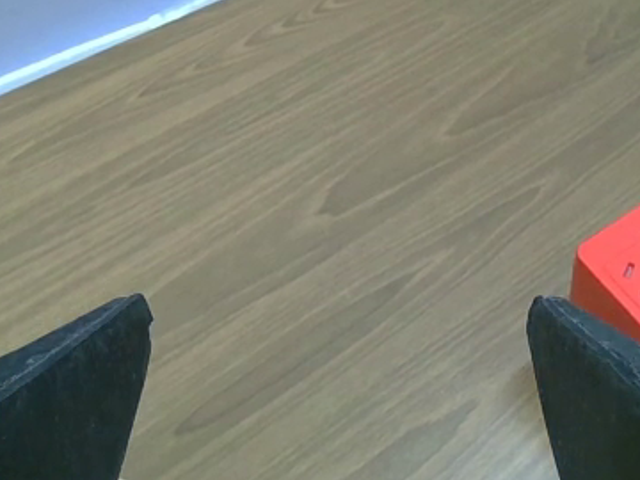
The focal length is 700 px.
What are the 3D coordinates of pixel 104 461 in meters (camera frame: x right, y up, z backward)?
(-0.039, -0.040, -0.129)

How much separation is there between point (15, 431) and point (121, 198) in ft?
1.206

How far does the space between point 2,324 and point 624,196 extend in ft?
1.243

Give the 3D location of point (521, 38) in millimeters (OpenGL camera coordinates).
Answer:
(157, 157, -528)

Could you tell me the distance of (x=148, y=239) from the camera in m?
0.430

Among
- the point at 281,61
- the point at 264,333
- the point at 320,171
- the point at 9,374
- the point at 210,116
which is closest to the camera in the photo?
the point at 9,374

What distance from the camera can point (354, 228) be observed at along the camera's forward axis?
0.425 m

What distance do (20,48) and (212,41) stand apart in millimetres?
141

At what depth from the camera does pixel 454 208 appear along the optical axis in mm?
431

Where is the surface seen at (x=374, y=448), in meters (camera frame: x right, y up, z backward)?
(0.027, -0.103, -0.342)

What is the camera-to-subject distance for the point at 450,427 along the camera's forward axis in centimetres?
34.6

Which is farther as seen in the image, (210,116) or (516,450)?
(210,116)

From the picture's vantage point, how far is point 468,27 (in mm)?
539

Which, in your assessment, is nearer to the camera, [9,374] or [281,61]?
[9,374]

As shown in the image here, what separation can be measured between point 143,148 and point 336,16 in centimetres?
19.3

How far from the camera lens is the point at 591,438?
0.111 meters

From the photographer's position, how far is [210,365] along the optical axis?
0.376 metres

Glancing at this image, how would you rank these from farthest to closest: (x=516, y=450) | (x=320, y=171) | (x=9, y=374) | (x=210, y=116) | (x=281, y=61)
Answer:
(x=281, y=61), (x=210, y=116), (x=320, y=171), (x=516, y=450), (x=9, y=374)

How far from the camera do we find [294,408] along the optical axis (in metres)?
0.358

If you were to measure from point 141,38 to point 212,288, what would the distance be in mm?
249

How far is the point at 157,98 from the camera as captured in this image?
0.508 metres

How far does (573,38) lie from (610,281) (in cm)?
30.0

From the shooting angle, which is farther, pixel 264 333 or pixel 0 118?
pixel 0 118
